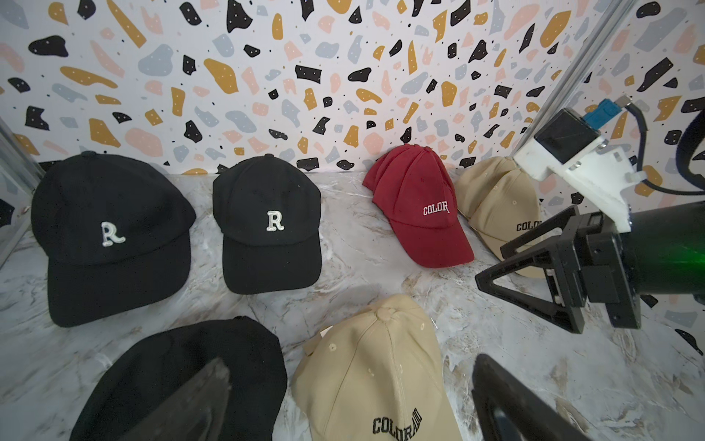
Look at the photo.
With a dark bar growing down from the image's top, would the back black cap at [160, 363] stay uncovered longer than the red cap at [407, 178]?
yes

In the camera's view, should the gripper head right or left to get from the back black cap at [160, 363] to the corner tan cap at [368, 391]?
right

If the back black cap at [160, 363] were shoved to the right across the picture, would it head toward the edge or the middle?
the middle

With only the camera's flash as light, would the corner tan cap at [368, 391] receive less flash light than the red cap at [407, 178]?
no

